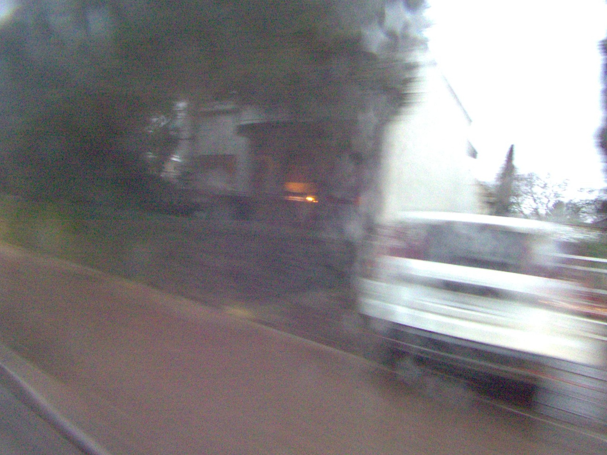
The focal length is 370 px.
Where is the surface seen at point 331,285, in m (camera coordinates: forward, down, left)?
(7.51, 1.12, -0.58)

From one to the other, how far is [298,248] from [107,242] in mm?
3630

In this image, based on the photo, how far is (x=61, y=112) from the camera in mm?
6253

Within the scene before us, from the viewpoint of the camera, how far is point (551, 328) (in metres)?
2.85

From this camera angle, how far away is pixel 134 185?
6838 millimetres

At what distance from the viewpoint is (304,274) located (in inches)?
264

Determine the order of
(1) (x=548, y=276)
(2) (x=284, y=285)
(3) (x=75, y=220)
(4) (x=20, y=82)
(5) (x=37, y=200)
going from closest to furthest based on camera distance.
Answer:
(1) (x=548, y=276) → (2) (x=284, y=285) → (4) (x=20, y=82) → (3) (x=75, y=220) → (5) (x=37, y=200)

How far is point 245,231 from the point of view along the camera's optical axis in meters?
5.26

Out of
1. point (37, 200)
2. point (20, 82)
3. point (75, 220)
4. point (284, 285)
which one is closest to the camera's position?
point (284, 285)

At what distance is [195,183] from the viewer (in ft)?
23.2

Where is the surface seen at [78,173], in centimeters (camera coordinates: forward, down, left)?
(755, -101, 443)

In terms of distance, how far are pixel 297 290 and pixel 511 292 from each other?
395cm

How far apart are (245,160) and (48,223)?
562cm

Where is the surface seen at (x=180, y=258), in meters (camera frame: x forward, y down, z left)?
(5.90, 0.47, 1.92)

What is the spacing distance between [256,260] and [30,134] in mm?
4755

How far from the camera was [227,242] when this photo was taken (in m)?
5.27

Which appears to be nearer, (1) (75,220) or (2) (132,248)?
(2) (132,248)

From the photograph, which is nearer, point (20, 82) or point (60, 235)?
point (20, 82)

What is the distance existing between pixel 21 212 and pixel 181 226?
5.98m

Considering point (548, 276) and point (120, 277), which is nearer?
point (548, 276)

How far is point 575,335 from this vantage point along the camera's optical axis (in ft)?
9.31

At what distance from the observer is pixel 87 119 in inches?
226

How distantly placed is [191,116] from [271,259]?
7.52 feet
